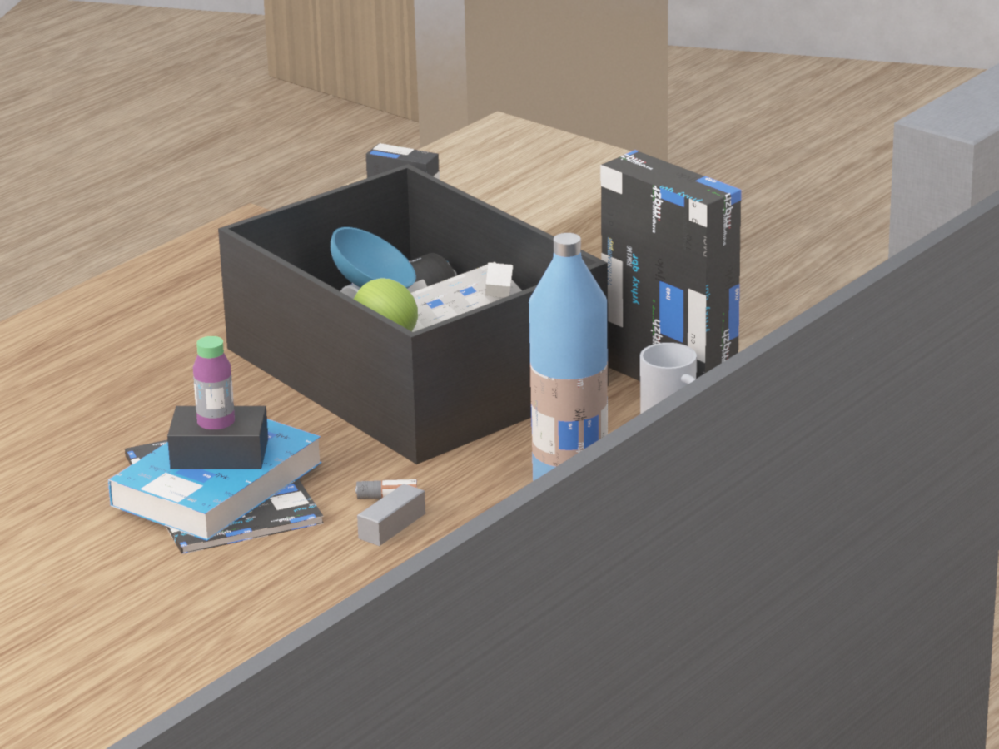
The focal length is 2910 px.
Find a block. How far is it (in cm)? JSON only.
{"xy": [391, 514], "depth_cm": 328.4}
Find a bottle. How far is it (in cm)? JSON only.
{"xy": [213, 384], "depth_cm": 331.7}
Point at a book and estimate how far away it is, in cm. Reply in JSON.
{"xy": [212, 490], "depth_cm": 331.1}
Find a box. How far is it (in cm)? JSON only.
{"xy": [669, 261], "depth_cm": 350.1}
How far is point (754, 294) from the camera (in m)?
5.875
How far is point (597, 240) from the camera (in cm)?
505.8
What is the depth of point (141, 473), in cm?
335.0
